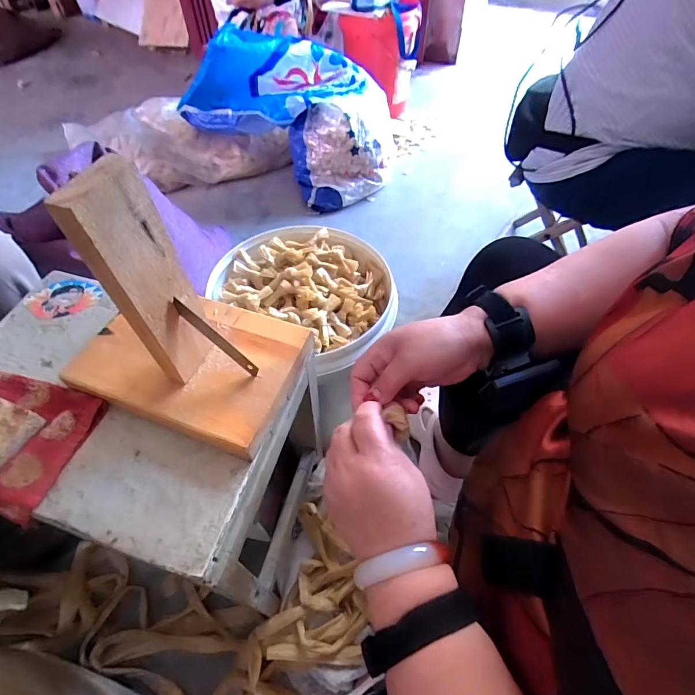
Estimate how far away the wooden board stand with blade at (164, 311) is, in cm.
33.4
